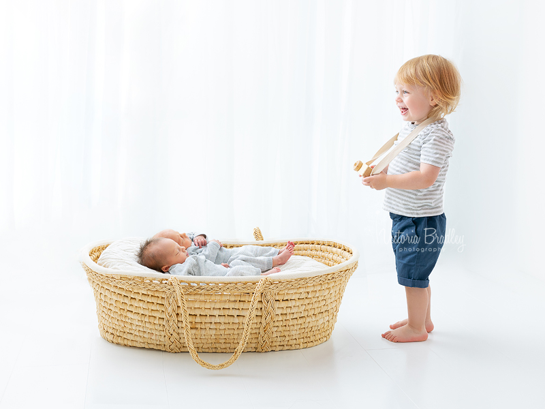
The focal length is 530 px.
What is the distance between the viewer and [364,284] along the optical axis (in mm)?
2036

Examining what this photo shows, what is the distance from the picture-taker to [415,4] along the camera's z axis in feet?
7.22

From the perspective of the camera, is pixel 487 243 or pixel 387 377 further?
pixel 487 243

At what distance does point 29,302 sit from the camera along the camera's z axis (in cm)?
176

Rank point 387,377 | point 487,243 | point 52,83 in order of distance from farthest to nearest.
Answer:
point 487,243 > point 52,83 > point 387,377

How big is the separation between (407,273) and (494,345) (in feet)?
1.09

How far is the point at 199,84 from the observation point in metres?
2.03

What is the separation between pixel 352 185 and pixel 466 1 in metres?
0.96

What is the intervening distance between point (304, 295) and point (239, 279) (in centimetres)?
19

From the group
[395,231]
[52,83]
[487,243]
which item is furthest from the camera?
[487,243]

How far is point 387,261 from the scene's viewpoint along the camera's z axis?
7.60ft

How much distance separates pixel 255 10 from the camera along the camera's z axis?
2035 millimetres

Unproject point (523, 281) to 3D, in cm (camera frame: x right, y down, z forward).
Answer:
(102, 31, 212)

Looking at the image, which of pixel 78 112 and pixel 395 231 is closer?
pixel 395 231

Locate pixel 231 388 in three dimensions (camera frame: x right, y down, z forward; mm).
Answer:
(-95, 422, 1212)

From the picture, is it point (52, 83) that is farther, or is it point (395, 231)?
point (52, 83)

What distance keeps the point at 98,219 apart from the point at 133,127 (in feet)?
1.24

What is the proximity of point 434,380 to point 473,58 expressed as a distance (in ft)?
5.23

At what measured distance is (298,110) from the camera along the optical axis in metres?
2.13

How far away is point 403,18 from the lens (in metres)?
2.19

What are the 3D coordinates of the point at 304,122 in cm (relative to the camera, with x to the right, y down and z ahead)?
(13, -34, 215)

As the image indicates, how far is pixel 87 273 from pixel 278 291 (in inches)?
20.5

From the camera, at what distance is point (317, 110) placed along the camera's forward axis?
2167 millimetres
